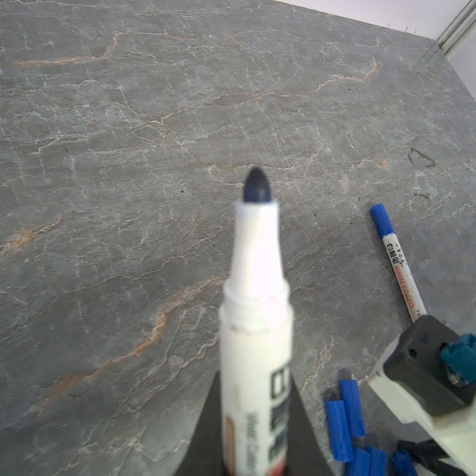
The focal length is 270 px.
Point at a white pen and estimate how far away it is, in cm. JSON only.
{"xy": [247, 286], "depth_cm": 4.4}
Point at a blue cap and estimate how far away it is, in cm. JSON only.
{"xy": [380, 214], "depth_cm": 29.1}
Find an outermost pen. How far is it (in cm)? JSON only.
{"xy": [409, 288], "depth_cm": 26.0}
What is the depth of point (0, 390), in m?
0.16
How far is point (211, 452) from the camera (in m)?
0.06
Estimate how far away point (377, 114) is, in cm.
38.5
